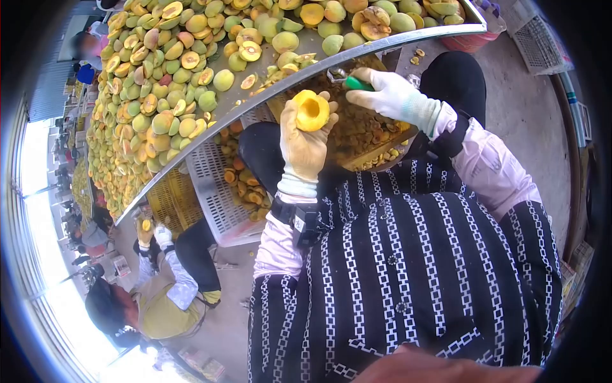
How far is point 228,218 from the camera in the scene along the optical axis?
0.838m

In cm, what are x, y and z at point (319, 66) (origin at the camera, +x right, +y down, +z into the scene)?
(3.0, -24.1, 31.9)

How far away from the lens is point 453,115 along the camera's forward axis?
0.180 metres

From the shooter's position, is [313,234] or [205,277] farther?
[205,277]

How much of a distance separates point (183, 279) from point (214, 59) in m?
0.847

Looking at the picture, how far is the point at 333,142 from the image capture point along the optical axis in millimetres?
707

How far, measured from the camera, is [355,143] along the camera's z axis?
68.0cm

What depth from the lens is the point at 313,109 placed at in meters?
0.292

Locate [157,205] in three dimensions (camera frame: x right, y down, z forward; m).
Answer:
(-0.984, 0.086, 1.047)

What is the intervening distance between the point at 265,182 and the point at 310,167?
0.171m

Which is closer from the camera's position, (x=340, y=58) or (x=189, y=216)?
(x=340, y=58)

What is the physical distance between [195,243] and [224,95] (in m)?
0.543

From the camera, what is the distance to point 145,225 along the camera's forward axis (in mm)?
803

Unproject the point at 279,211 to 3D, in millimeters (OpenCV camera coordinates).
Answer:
(-38, 30, 305)

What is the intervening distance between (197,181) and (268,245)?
60.1cm

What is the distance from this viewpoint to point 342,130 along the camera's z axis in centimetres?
69.3

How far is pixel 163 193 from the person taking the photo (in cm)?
110.3

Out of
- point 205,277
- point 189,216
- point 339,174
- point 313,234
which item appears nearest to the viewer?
point 313,234

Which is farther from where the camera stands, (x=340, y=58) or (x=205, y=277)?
(x=205, y=277)

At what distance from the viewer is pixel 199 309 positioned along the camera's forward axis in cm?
72.5

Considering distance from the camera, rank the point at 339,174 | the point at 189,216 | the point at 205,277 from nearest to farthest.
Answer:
the point at 339,174 < the point at 205,277 < the point at 189,216

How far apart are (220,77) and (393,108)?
43.7 cm

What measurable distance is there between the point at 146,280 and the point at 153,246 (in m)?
0.209
